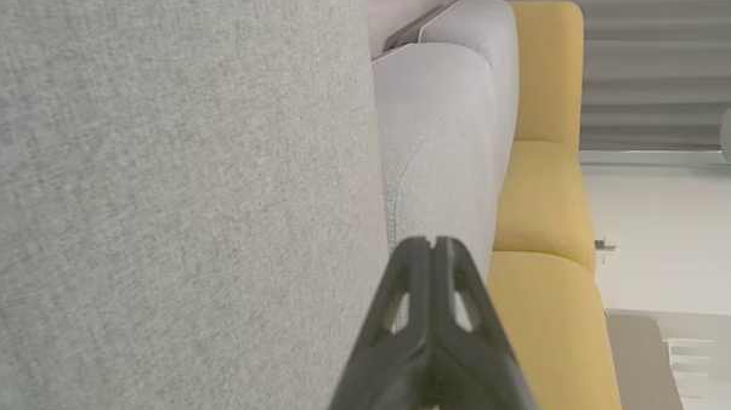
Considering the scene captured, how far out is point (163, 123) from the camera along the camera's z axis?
0.20m

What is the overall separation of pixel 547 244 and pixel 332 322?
1553mm

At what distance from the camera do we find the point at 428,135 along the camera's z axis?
2.658ft

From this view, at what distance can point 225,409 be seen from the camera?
0.750ft

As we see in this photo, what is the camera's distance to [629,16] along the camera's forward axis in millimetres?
3263

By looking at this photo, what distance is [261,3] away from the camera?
0.26 metres

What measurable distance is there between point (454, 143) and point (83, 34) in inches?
31.32

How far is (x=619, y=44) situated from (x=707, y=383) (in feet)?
6.97

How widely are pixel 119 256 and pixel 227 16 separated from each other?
101 mm

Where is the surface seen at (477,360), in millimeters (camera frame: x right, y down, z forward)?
(15, 20, 76)

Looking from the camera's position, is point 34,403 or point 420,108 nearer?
point 34,403

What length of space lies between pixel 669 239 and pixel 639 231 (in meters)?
0.14

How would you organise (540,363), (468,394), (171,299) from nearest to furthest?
(468,394) → (171,299) → (540,363)

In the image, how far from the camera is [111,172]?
0.17 m

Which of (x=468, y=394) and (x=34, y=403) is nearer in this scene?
(x=468, y=394)

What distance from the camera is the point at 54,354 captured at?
0.518 feet

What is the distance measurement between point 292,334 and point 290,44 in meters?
0.14

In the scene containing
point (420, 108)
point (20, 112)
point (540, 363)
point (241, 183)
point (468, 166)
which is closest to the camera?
point (20, 112)

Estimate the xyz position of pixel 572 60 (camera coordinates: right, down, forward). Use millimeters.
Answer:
(967, -678, 2688)

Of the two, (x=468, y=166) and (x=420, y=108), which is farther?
(x=468, y=166)

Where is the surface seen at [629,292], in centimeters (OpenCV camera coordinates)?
(94.3, 31.6, 203.0)

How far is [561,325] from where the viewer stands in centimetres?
136.4

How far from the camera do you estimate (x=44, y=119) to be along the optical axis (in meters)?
0.15
